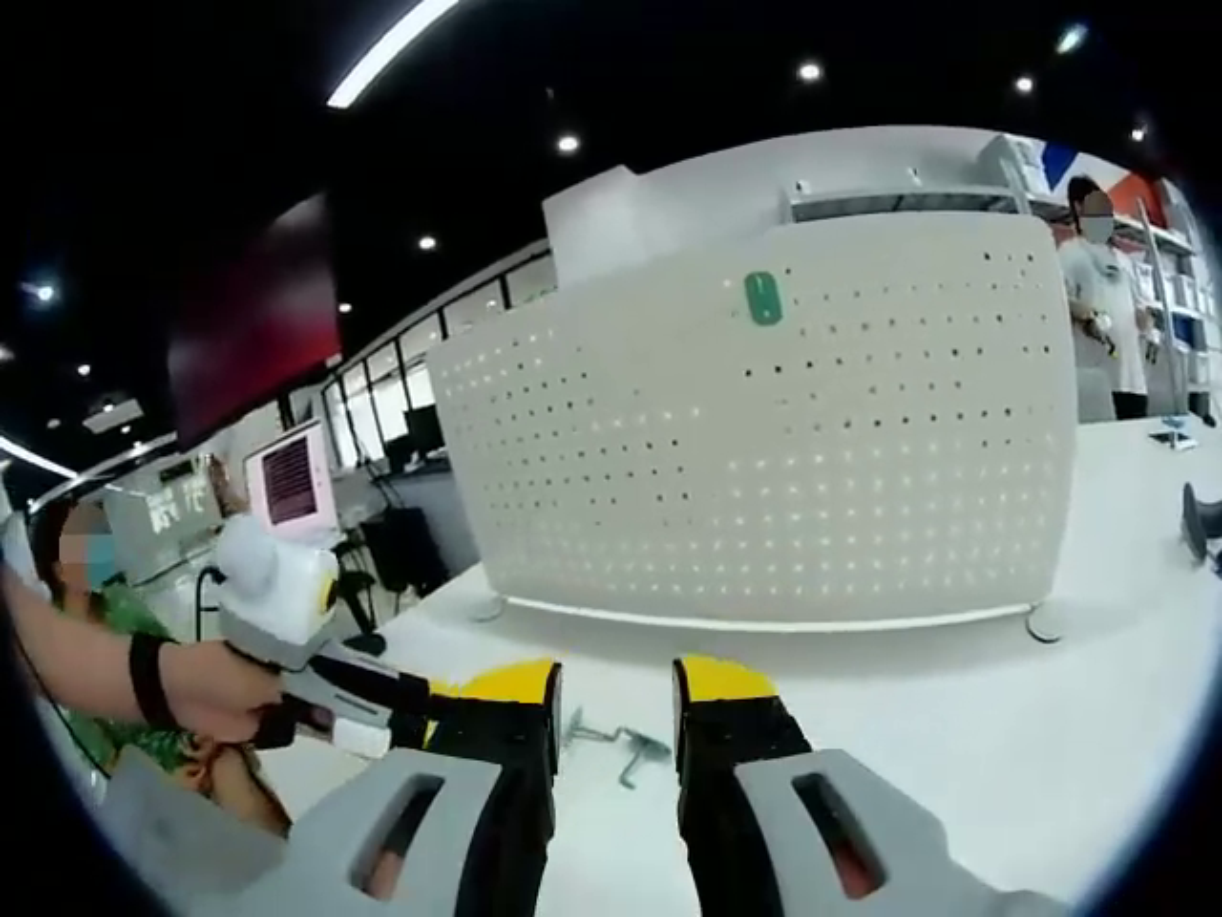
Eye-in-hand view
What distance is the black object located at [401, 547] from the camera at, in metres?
2.361m

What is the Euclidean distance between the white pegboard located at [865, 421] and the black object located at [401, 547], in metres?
2.692m

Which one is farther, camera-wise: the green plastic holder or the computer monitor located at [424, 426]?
The computer monitor

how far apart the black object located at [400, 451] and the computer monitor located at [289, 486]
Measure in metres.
2.188m

